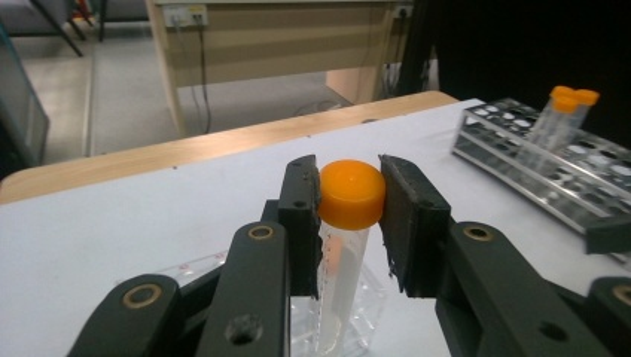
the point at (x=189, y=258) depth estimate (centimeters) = 31
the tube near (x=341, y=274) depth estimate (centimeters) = 11
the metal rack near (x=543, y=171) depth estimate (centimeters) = 38
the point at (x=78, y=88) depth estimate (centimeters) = 220
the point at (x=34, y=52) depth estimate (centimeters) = 272
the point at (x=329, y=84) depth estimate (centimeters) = 242
